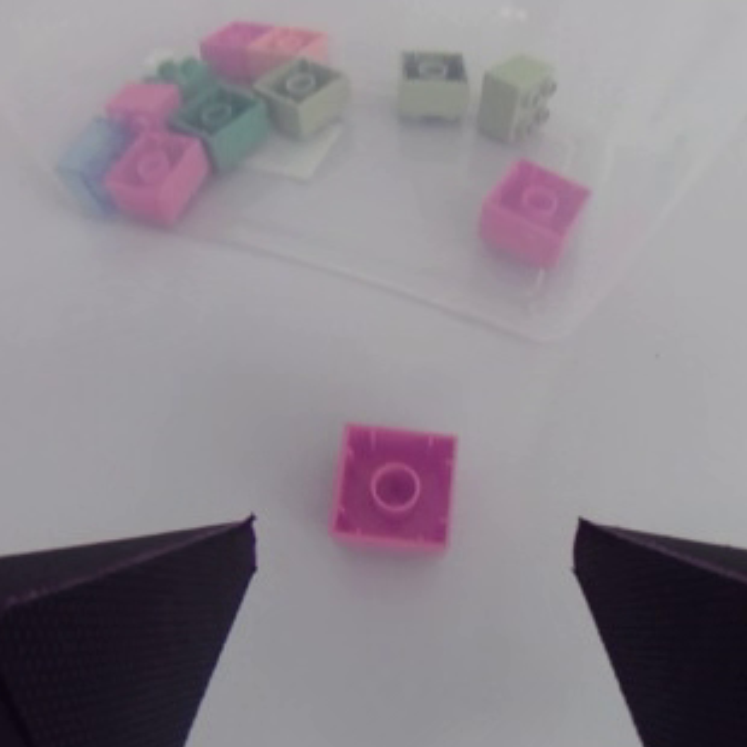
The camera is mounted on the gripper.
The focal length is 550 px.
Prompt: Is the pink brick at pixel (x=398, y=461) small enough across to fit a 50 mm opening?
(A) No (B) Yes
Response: (B) Yes

